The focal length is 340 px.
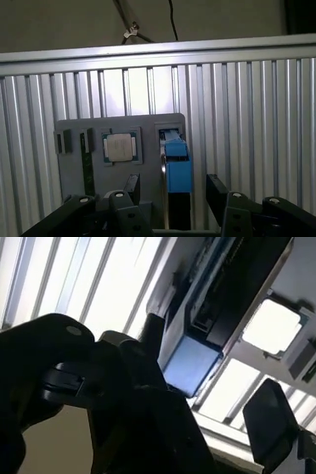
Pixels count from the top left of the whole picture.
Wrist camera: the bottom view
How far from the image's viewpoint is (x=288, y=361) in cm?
29.9

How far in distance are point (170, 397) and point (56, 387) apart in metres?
0.031

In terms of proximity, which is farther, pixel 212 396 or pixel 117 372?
pixel 212 396

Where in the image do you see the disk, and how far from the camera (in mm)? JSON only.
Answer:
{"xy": [190, 362], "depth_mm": 151}

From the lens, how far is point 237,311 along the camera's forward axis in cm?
14.3

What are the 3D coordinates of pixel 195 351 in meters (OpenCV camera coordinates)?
(0.017, -0.002, 0.149)

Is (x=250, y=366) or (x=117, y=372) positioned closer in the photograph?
(x=117, y=372)

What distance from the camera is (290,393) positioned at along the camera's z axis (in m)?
0.327

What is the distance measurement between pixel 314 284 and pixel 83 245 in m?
0.192

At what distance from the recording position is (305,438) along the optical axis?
0.356 feet

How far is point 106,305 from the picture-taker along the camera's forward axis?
0.995 feet

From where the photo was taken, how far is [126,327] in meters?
0.311

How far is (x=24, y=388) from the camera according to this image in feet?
0.270

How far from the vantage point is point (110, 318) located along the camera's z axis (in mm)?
309

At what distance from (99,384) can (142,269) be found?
201 millimetres

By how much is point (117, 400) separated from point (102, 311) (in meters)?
0.218

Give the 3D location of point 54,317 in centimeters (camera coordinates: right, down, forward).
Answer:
(-3.1, -1.1, 10.7)

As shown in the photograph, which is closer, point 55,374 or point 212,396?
point 55,374
